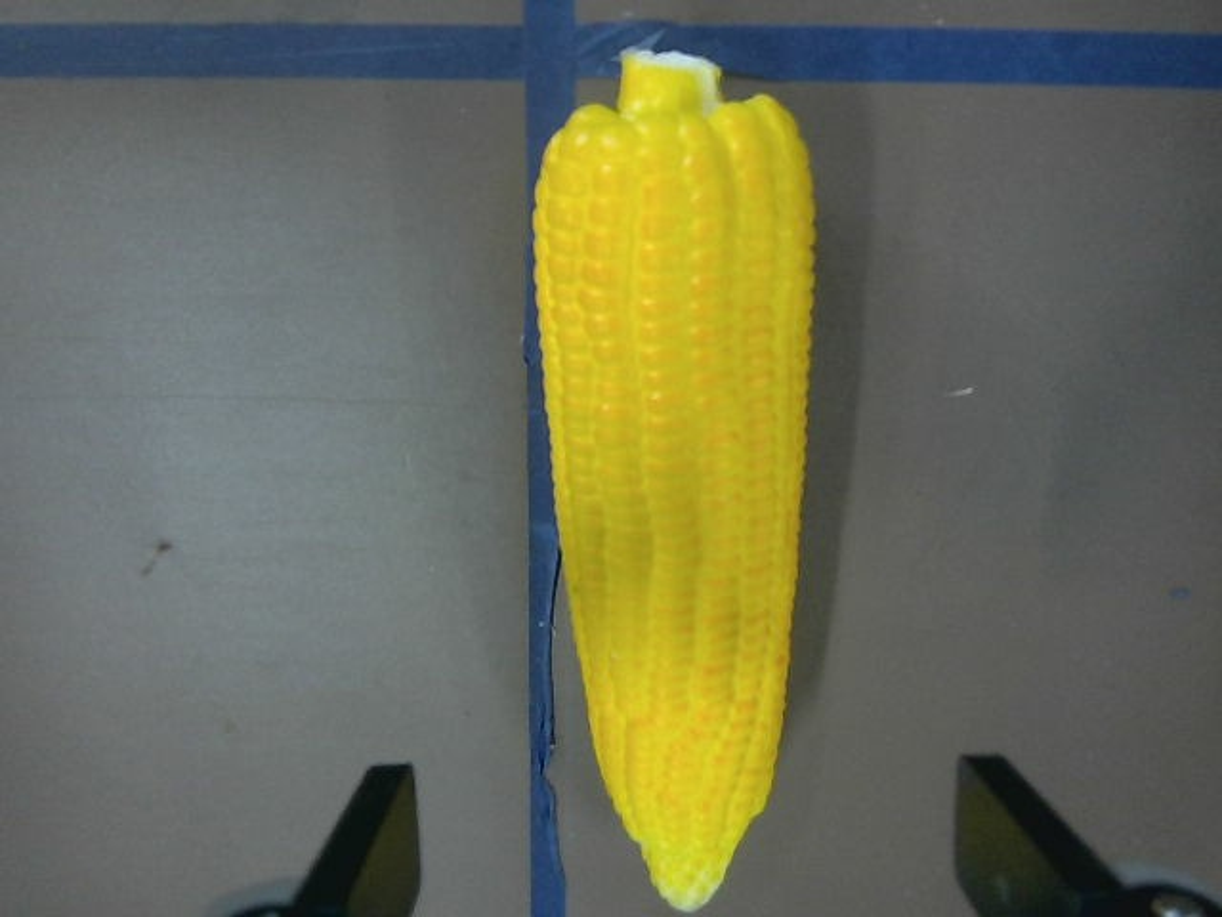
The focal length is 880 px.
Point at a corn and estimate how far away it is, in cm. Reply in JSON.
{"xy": [673, 199], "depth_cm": 14.0}
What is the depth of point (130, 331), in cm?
19.3
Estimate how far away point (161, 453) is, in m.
0.203
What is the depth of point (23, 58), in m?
0.174
